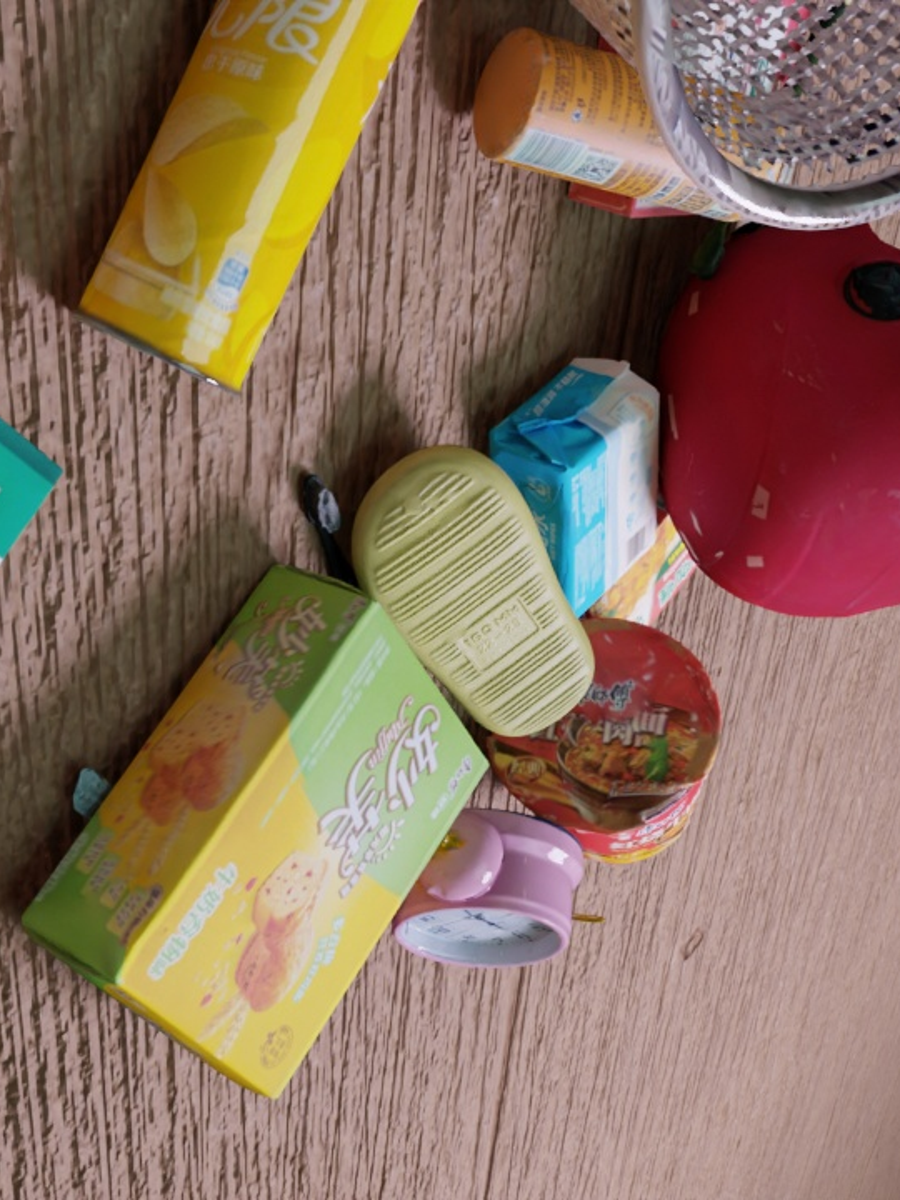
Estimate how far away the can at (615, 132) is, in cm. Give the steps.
Edge pixels: (473, 130), (750, 217)
Actual span ≈ 13.4 cm
Span in the image = √((750 − 473)² + (217 − 130)²) = 290 px
Focal length ≈ 1530 px
Distance = focal length × actual span ÷ span in the image = 1530 × 13.4 ÷ 290 = 70.7 cm
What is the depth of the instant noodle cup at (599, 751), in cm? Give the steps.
Edge pixels: (681, 644), (537, 816)
Actual span ≈ 13.9 cm
Span in the image = √((681 − 537)² + (816 − 644)²) = 224 px
Distance = focal length × actual span ÷ span in the image = 1530 × 13.9 ÷ 224 = 94.9 cm
